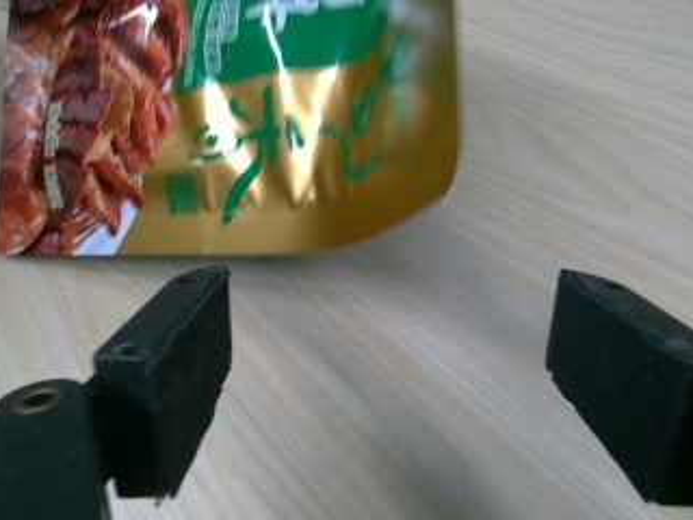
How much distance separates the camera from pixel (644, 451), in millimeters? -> 70 mm.
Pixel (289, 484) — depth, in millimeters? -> 137 mm.
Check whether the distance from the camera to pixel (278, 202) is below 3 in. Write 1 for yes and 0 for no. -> 0
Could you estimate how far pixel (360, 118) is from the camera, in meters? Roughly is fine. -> 0.15 m.
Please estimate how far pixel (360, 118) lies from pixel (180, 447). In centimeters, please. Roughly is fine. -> 11 cm.
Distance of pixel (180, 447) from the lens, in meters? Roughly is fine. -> 0.07 m.
